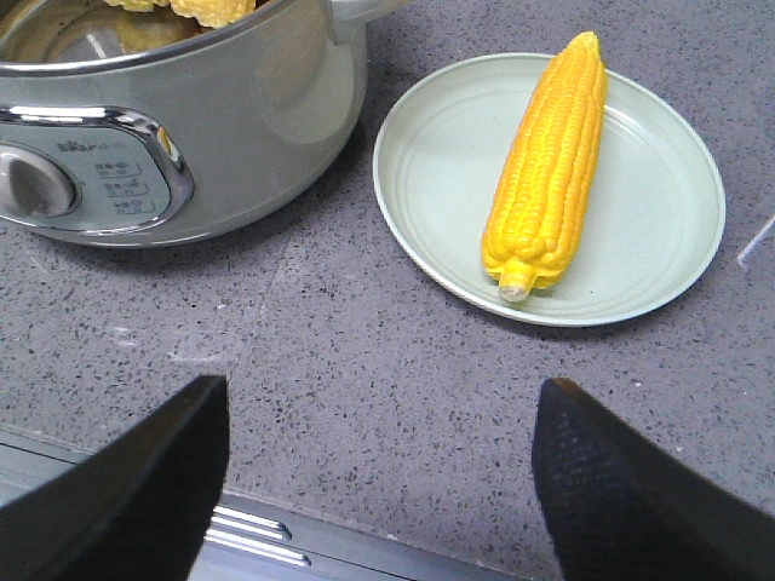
**In a sideways sweep starting at the far right edge of the camera view, does the gripper line up with the corn after or before its current spot?**
before

**Suppose a camera move to centre the corn is too small. Which side of centre will the corn still be on, left or right?**
right

